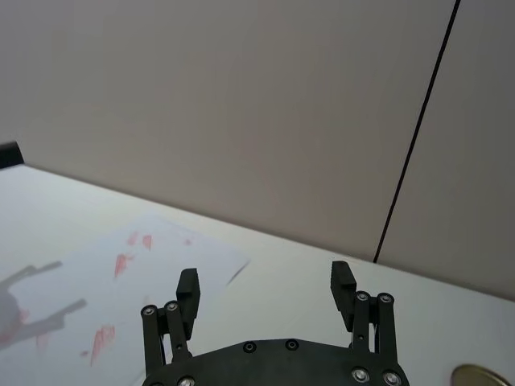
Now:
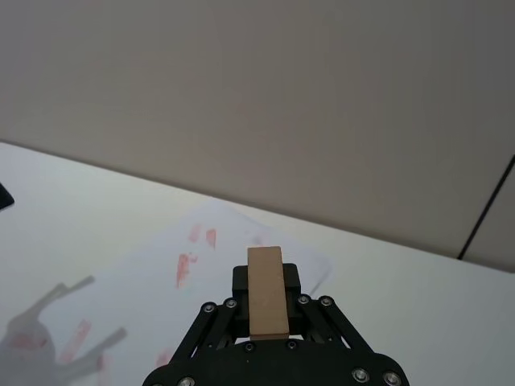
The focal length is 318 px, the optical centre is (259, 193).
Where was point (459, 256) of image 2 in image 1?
[374, 260]
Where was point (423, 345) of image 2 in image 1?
[332, 319]
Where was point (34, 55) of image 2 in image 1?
[26, 77]
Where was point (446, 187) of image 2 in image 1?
[357, 202]
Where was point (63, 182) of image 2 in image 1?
[35, 187]
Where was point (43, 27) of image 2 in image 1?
[40, 56]
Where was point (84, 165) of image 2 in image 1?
[56, 176]
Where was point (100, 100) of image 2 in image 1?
[81, 119]
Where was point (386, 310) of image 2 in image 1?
[306, 294]
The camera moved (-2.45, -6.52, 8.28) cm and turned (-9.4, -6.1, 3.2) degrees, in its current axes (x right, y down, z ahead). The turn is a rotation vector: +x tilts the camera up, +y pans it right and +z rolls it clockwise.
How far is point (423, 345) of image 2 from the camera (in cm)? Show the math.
Match in image 1: (332, 319)
Lens distortion: small
Corrected for the turn = (332, 319) rotated by (9.4, 6.1, -3.2) degrees = (370, 260)
Disparity in y = 260 - 345 = -85 px
Pixels from centre = 260 - 193 = 67 px
Depth = (focal length × move down - pixels from centre × move ahead) / disparity = (318 × (-6.52) - 67 × 8.28) / (-85) = (-2073.36 - 554.76) / (-85) = -2628.12 / (-85) = 30.9 cm
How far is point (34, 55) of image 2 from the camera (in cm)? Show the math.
Match in image 1: (26, 77)
Lens distortion: small
Corrected for the turn = (26, 77) rotated by (9.4, 6.1, -3.2) degrees = (53, 37)
Disparity in x = 53 - 34 = 19 px
Pixels from centre = 53 - 259 = -206 px
Depth = (focal length × move right - pixels from centre × move ahead) / disparity = (318 × (-2.45) - (-206) × 8.28) / 19 = (-779.1 - (-1705.68)) / 19 = 926.58 / 19 = 48.8 cm
